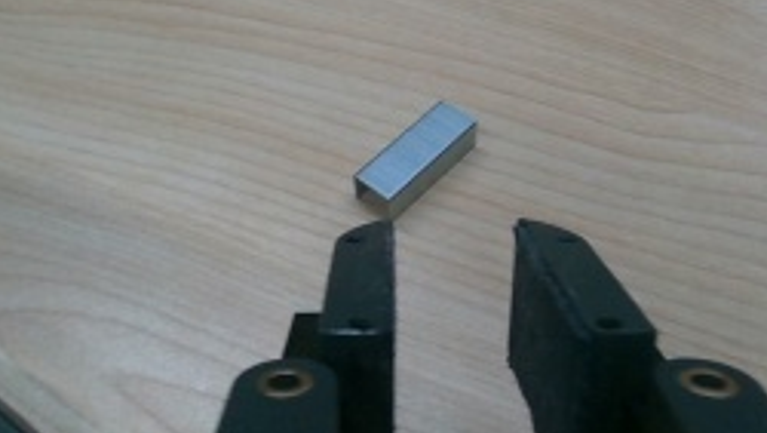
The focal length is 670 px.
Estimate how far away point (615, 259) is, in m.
0.162
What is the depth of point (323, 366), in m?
0.072
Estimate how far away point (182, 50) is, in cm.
21.3
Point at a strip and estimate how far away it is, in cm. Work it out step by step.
Pixel: (412, 155)
Endpoints: (397, 135), (436, 179)
Apparent size = sqrt((436 - 397)^2 + (179 - 135)^2) = 59 px
Real size: about 1.5 cm
Depth = focal length * real size / apparent size = 670 * 1.5 / 59 = 17.0 cm
